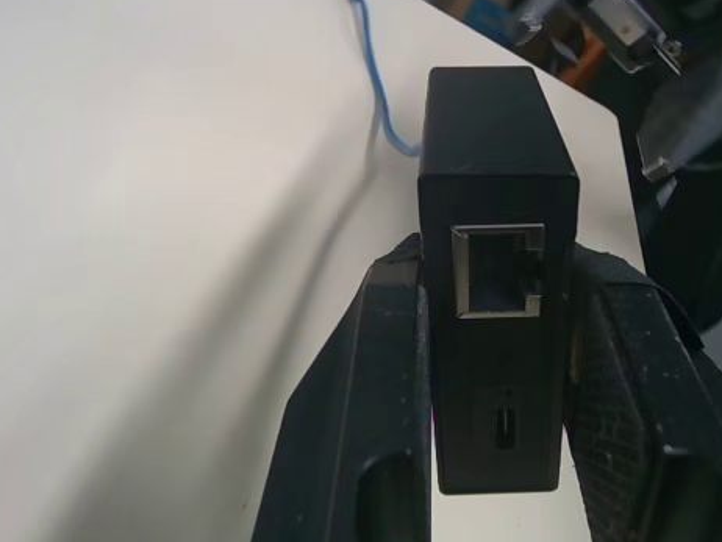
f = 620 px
**How far should the jaws open to grab the small black box, in millimeters?**
Around 19 mm

**The small black box length, in millimeters?**
Around 72 mm

**Range to the small black box, in millimeters?**
Around 76 mm

